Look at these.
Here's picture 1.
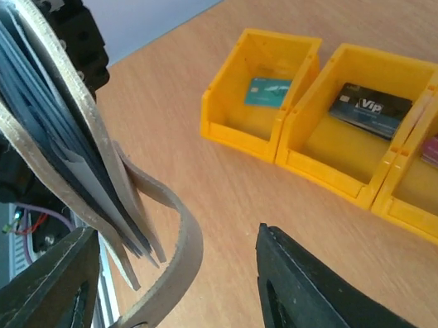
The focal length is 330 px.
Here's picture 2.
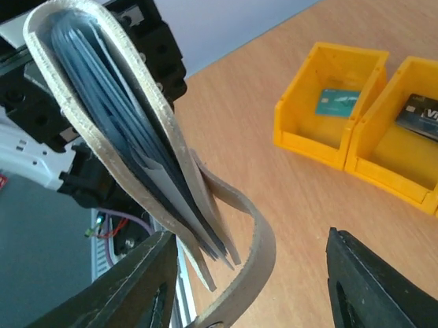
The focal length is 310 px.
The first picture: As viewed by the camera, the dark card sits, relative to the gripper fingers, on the right.
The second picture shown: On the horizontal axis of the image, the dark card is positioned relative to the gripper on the right.
